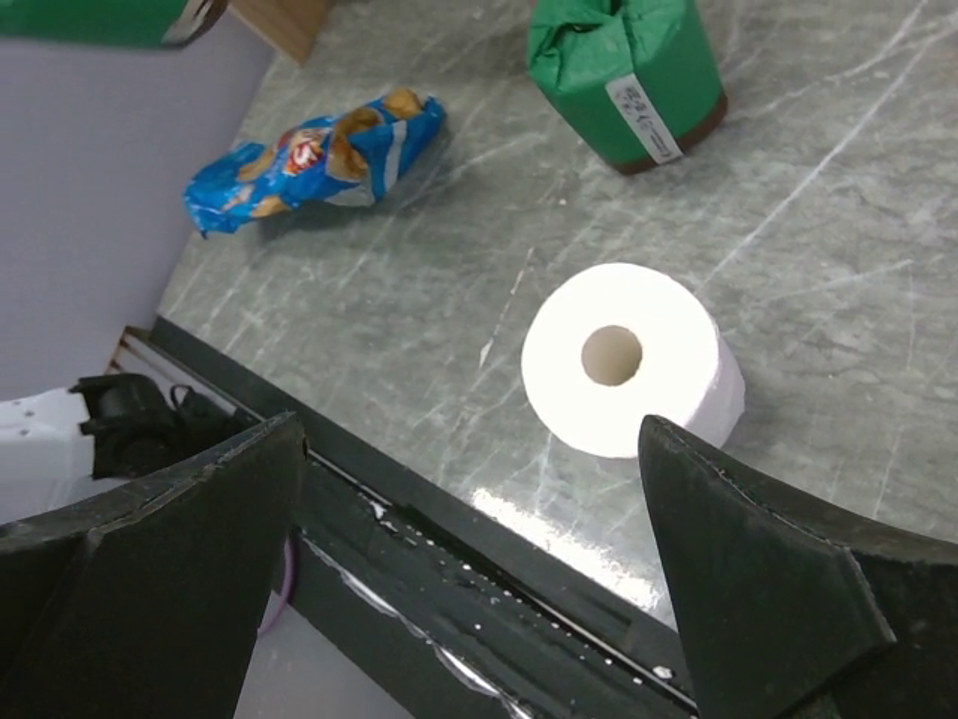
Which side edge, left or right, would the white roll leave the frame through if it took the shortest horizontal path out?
right
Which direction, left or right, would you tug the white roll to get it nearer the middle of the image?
left
